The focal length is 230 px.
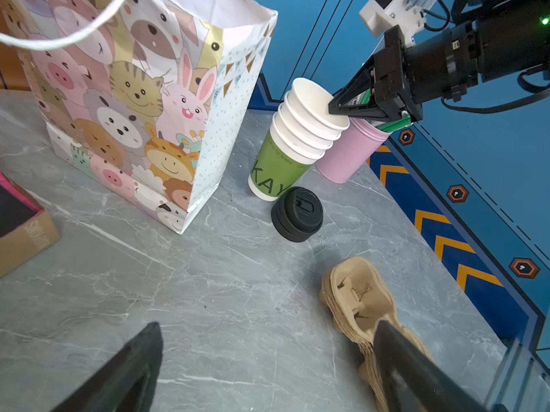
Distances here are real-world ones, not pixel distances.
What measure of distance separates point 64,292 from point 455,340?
651mm

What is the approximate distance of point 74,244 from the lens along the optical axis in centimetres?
28.3

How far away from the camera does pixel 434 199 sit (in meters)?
0.662

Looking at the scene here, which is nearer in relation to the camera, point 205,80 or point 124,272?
point 205,80

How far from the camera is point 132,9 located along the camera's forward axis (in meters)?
0.163

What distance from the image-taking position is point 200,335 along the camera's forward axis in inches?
11.44

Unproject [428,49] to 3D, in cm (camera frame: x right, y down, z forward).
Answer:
(15.5, -14.8, 23.6)

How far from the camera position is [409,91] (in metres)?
0.248

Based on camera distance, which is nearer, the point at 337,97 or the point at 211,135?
the point at 211,135

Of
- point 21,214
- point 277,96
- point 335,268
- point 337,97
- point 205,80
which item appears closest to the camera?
point 205,80

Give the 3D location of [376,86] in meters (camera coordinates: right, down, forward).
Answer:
(0.108, -0.119, 0.250)

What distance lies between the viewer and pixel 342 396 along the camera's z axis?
32.6 centimetres

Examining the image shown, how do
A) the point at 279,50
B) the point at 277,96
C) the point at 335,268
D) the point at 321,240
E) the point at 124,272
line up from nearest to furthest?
the point at 124,272 → the point at 335,268 → the point at 321,240 → the point at 279,50 → the point at 277,96

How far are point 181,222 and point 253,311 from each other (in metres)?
0.155

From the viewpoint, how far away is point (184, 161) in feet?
0.806

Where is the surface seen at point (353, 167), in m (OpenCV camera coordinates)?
(0.185, -0.088, 0.562)

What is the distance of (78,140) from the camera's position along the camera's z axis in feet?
0.939

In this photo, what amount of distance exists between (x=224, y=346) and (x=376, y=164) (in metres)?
0.694

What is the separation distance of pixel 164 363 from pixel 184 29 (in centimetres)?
30.4

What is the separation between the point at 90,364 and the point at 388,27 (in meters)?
0.478

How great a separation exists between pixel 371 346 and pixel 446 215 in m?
0.490

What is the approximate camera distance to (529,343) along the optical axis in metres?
0.552

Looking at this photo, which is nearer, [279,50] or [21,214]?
[21,214]
